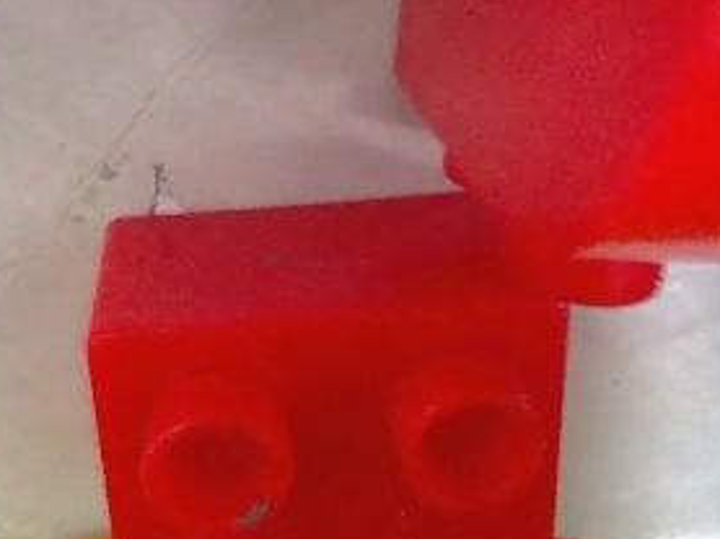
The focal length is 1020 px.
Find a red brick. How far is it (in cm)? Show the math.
Pixel: (327, 454)
Endpoints: (110, 510), (555, 510)
Size in pixels = 555 - 110 = 445 px
Actual size ~ 3.1 cm
Distance from the camera = focal length * actual size / size in pixels = 1020 * 3.1 / 445 = 7.1 cm
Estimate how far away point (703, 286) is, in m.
0.089
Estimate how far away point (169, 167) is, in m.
0.079
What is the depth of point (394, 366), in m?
0.065
